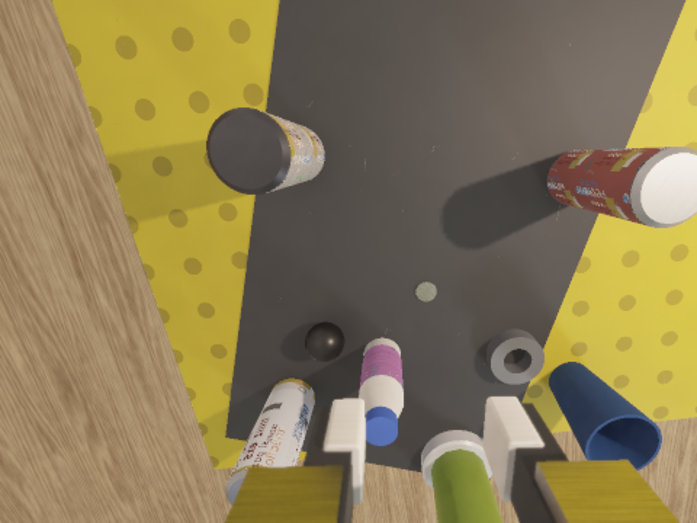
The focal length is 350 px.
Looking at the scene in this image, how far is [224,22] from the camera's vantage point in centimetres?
33.0

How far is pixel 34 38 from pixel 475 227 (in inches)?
56.38

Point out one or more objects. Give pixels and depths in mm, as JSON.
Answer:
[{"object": "can", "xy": [262, 151], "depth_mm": 225}, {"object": "bottle", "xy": [382, 391], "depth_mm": 315}, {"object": "ball", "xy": [324, 342], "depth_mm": 366}, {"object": "cup", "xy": [600, 408], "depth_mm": 305}, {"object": "coin", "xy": [426, 291], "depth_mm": 377}]

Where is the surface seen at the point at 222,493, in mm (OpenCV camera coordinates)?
(-528, 1006, 1589)

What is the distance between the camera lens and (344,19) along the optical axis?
315 mm

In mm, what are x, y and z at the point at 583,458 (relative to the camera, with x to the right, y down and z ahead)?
(998, 834, 1355)

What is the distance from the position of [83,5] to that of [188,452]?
1629 mm

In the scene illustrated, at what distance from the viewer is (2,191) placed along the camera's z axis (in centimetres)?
128.6

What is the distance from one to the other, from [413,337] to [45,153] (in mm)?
1385

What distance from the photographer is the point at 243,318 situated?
414 millimetres

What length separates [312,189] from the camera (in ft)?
1.188

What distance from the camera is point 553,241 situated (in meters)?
0.347

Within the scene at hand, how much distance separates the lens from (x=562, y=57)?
0.299 metres

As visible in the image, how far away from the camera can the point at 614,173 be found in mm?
225

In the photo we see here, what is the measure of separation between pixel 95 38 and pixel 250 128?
0.242 meters
